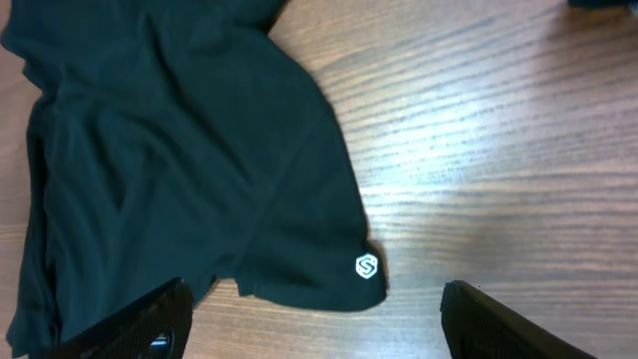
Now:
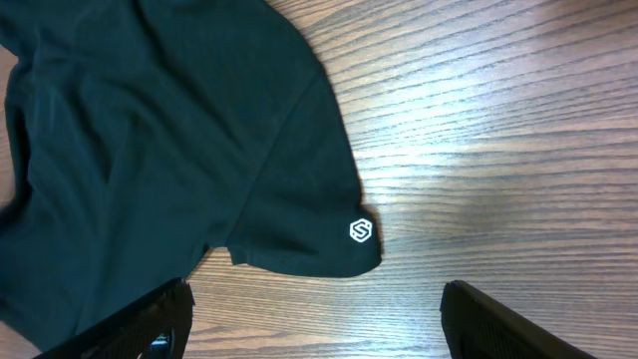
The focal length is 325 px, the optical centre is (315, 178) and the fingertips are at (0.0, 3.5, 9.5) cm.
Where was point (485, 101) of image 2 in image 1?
[486, 143]
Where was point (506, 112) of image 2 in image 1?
[507, 154]
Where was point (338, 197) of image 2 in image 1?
[344, 232]
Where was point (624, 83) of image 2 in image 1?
[617, 130]
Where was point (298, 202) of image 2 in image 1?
[305, 236]
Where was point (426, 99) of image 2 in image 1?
[429, 140]
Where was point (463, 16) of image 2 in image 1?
[463, 64]
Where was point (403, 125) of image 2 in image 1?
[407, 164]
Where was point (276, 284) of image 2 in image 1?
[282, 317]
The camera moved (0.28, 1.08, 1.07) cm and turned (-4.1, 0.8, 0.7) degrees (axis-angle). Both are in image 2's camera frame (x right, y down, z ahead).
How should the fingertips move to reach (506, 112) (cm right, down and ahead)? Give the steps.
Match in image 1: (507, 154)
Lens distortion: small, but the parallax is too slight for a reliable depth
Depth by eye ~ 22.9 cm
Right of the camera ~ 13.6 cm
Down from the camera ~ -4.7 cm
Offset = (right, down, depth) - fingertips = (13.6, -4.7, 22.9) - (0.0, 3.5, 9.5) = (13.6, -8.2, 13.4) cm
Between the fingers? no
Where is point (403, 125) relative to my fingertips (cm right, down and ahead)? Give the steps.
Match in image 1: (407, 164)
Lens distortion: small
Corrected for the turn = (407, 164) rotated by (4.1, -0.8, -0.7) degrees = (402, 140)
Shift in y = 140 - 125 = 15 px
Pixels from centre = 140 - 178 = -38 px
Depth = (focal length * move down - pixels from centre * move ahead) / shift = (325 * 1.08 - (-38) * 1.07) / 15 = (351 - (-40.66)) / 15 = 391.66 / 15 = 26.1 cm
Right of the camera = (x - centre x) * depth / focal length = (403 - 315) * 26.1 / 325 = 7.1 cm
Down from the camera = (y - centre y) * depth / focal length = (125 - 178) * 26.1 / 325 = -4.3 cm
Offset = (right, down, depth) - fingertips = (7.1, -4.3, 26.1) - (0.0, 3.5, 9.5) = (7.1, -7.8, 16.6) cm
Between the fingers? no
